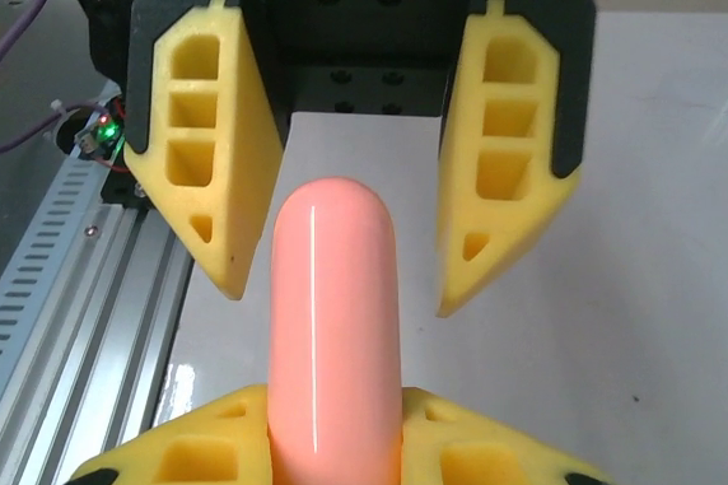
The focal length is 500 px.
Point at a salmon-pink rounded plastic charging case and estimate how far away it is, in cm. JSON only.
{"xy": [332, 339], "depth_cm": 7.3}
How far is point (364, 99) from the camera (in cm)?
15.8
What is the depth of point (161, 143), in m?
0.109
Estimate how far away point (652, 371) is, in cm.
30.4
